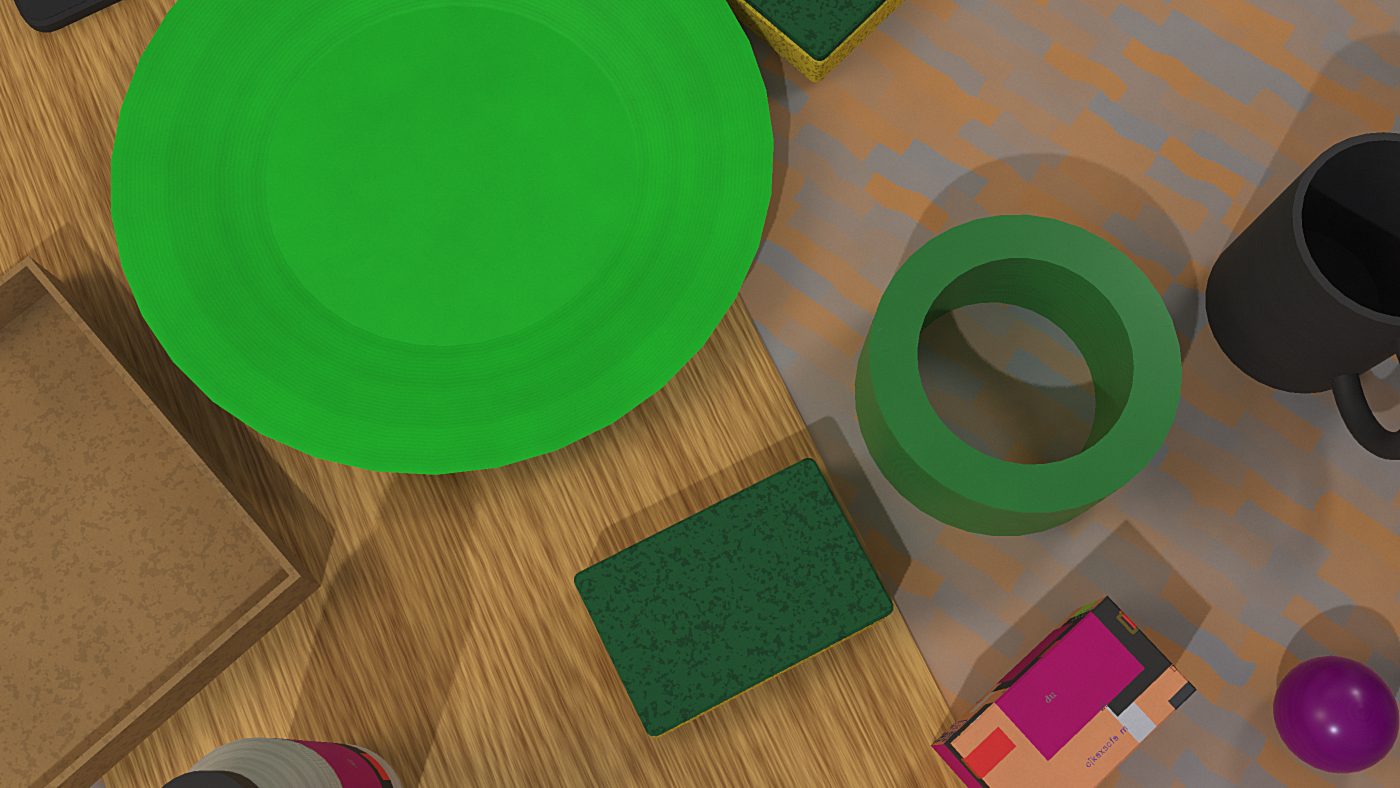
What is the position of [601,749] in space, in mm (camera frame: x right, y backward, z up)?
(-35, -486, -127)

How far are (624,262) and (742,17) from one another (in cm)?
11.8

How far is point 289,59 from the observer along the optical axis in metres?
0.553

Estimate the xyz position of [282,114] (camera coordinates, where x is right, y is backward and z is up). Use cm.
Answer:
(-16.9, -54.9, 11.3)

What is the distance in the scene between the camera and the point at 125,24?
56.5 centimetres

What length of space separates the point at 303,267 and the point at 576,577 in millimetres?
169

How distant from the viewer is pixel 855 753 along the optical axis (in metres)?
0.486

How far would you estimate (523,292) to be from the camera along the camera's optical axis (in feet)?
1.734

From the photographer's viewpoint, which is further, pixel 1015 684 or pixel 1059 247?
pixel 1059 247

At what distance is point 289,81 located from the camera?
0.552 m

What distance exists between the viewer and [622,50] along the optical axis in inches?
21.77

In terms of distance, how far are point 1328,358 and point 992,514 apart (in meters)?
0.134

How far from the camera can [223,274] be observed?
0.523m

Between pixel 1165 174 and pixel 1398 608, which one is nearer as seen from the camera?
pixel 1398 608

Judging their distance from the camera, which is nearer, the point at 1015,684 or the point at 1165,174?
the point at 1015,684

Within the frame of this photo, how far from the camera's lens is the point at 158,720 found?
1.583 ft

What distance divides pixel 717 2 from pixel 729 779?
0.300 meters
